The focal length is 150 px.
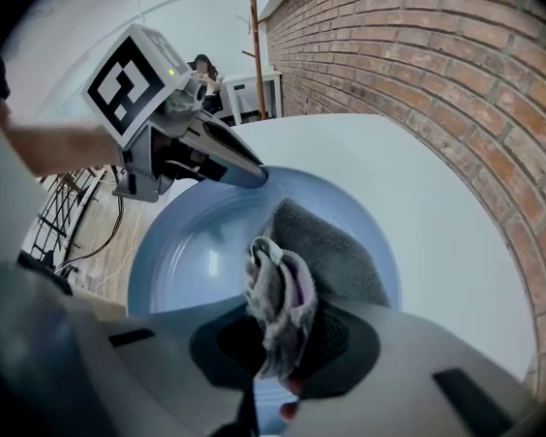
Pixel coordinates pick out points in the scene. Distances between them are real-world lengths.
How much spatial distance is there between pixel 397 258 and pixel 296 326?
14.4cm

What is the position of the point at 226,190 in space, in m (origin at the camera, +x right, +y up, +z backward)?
(-0.060, 0.036, -0.182)

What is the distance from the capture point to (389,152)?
23.9 centimetres

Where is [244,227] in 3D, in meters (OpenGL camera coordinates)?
(-0.035, -0.011, -0.180)

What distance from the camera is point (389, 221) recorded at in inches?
6.25

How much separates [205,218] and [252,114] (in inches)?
106.92

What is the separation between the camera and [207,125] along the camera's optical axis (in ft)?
0.446

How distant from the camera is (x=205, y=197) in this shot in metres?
0.173

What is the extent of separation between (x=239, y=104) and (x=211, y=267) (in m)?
2.704

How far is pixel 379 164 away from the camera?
220 mm

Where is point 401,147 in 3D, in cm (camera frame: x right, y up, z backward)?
(29.6, 16.6, -24.8)

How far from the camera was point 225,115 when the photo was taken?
2028 millimetres

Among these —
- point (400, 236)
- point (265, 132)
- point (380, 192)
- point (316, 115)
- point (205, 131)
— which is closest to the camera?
point (205, 131)

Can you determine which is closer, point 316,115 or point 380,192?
point 380,192

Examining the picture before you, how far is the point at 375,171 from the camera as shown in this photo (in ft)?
0.691

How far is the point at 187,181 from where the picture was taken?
236 millimetres

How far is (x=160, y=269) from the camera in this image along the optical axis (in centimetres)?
14.5

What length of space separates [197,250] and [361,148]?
1.098 feet

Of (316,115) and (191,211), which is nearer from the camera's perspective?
(191,211)

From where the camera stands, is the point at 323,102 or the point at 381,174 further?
the point at 323,102

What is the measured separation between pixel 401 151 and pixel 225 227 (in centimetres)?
38.4

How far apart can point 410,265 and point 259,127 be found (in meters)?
0.388

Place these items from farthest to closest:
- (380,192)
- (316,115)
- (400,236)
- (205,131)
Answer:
1. (316,115)
2. (380,192)
3. (400,236)
4. (205,131)
